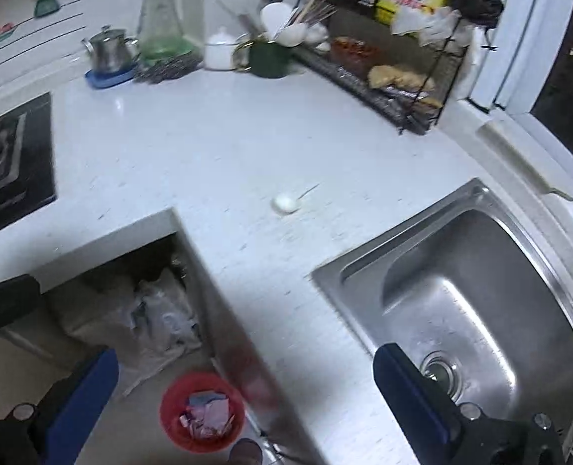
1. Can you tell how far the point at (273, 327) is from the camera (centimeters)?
24.9 cm
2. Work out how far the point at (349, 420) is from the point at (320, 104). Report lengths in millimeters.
479 mm
